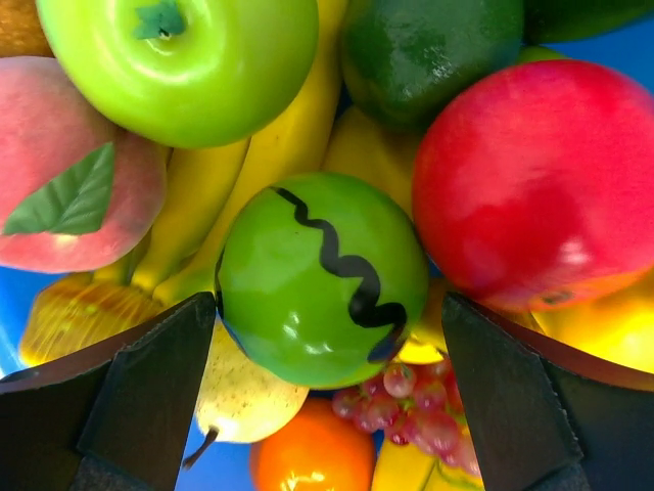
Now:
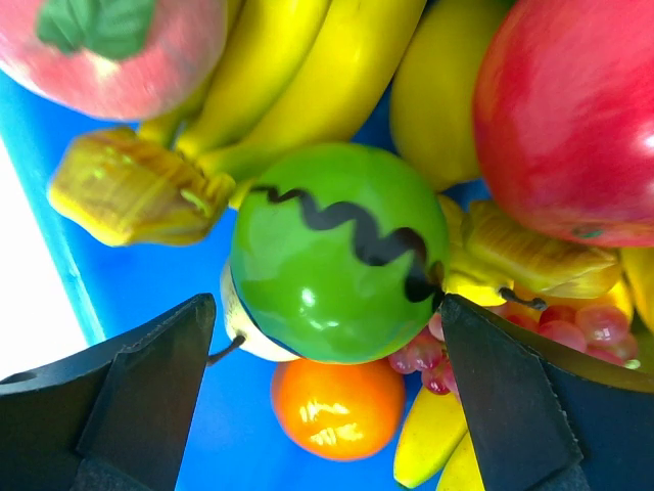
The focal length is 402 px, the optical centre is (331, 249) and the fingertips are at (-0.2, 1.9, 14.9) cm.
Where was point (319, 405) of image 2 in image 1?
[297, 478]
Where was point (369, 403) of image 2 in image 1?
[343, 464]
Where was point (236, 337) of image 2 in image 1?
[209, 432]
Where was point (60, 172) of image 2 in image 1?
[28, 331]
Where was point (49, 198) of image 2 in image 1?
[19, 359]
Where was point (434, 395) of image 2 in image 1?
[398, 448]
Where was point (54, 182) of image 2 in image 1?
[23, 342]
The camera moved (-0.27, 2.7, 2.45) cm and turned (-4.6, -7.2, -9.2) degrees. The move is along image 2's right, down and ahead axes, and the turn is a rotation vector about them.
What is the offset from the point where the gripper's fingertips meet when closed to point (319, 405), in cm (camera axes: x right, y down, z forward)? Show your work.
Match in image 1: (297, 478)
Lens distortion: small
Without the rotation = (297, 478) rotated by (4.6, 7.2, 9.2) degrees = (316, 432)
Parallax in y = 432 − 405 = 27 px
Pixels from centre = 432 − 249 = 183 px
Depth = (focal length × move down − pixels from centre × move ahead) ÷ parallax = (402 × 2.7 − 183 × 2.45) ÷ 27 = (1085.4 − 448.35) ÷ 27 = 637.05 ÷ 27 = 23.6 cm
Right of the camera = (x − centre x) × depth ÷ focal length = (319 − 331) × 23.6 ÷ 402 = -0.7 cm
Down from the camera = (y − centre y) × depth ÷ focal length = (405 − 249) × 23.6 ÷ 402 = 9.2 cm
Offset = (right, down, depth) − fingertips = (-0.7, 9.2, 23.6) − (-0.2, 1.9, 14.9) = (-0.5, 7.3, 8.7) cm
Between the fingers? no
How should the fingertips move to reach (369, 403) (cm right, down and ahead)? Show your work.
Match in image 1: (343, 464)
Lens distortion: small, but the parallax is too slight for a reliable depth
Depth ≈ 22.9 cm
Right of the camera = (x − centre x) × depth ÷ focal length = (369 − 331) × 22.9 ÷ 402 = 2.2 cm
Down from the camera = (y − centre y) × depth ÷ focal length = (403 − 249) × 22.9 ÷ 402 = 8.8 cm
Offset = (right, down, depth) − fingertips = (2.2, 8.8, 22.9) − (-0.2, 1.9, 14.9) = (2.4, 6.9, 8.0) cm
Between the fingers? no
